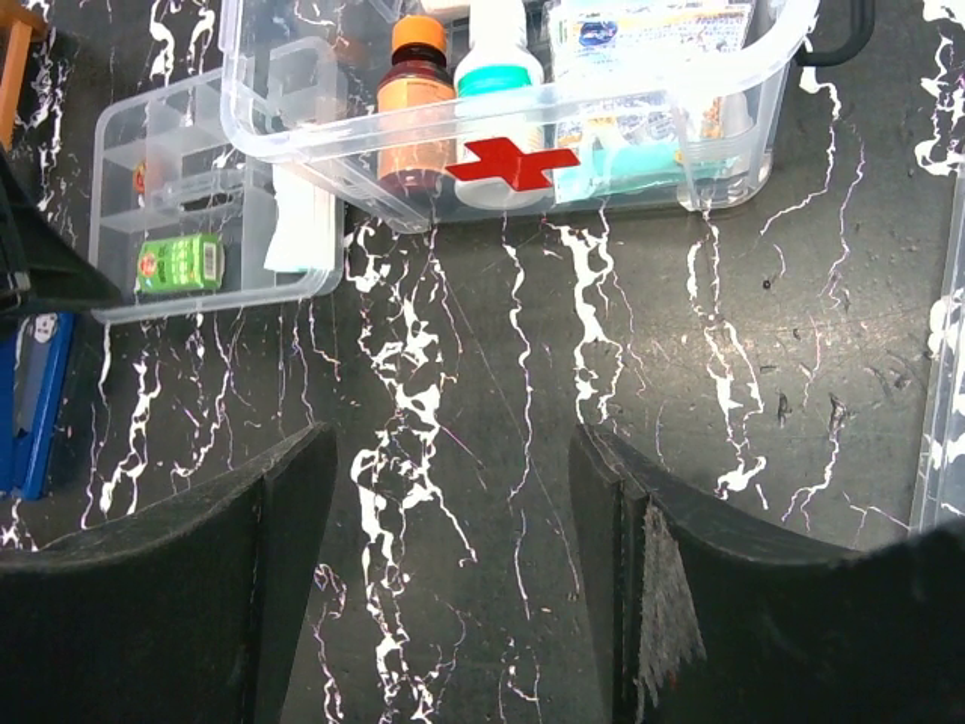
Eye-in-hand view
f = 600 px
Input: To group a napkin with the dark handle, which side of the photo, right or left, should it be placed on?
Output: right
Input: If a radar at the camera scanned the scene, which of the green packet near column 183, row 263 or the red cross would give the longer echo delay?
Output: the green packet
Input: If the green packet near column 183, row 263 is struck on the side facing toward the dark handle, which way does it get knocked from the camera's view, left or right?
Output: left
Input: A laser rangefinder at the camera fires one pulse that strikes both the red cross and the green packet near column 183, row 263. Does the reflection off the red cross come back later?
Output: no
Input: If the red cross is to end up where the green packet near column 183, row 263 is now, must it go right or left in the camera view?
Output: left
